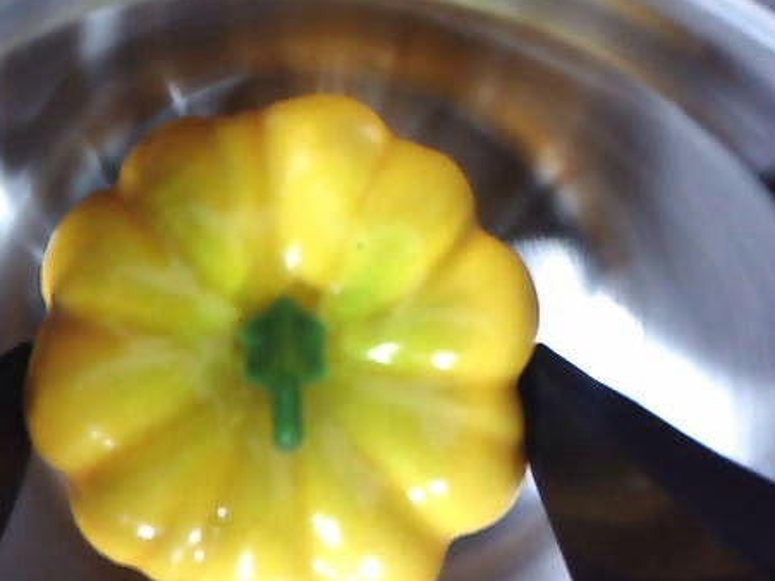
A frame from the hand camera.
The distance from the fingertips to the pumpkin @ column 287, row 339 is 21 mm.
